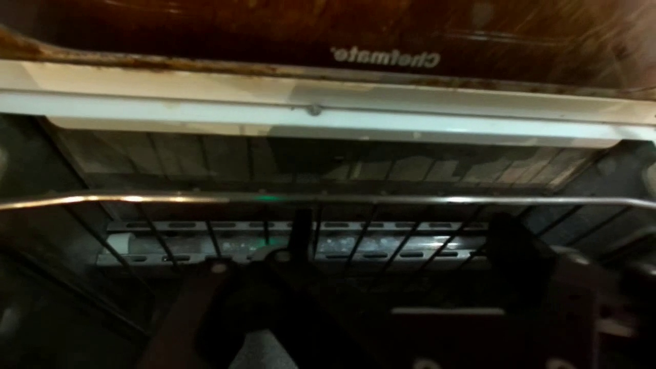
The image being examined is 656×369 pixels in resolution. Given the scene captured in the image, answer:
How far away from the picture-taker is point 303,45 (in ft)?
0.499

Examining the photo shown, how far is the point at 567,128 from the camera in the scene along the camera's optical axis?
0.612ft

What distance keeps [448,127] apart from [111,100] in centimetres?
14.9

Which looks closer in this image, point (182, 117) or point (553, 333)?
point (553, 333)

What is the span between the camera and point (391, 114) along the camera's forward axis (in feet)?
0.579

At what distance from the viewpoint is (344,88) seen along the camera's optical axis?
163 mm

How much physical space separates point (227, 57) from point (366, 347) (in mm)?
127

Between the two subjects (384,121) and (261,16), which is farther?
(384,121)

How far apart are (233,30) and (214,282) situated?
96mm

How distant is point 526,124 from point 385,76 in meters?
0.077

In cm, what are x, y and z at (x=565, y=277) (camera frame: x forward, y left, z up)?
(10.4, -6.5, -2.5)

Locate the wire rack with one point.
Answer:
[369, 200]

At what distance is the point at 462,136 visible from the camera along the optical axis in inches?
7.16

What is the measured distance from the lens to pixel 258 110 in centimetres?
16.7

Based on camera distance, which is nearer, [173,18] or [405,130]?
[173,18]

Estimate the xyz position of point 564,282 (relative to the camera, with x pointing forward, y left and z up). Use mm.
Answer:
(100, -62, -26)

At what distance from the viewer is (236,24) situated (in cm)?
14.3

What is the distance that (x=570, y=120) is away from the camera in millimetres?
186
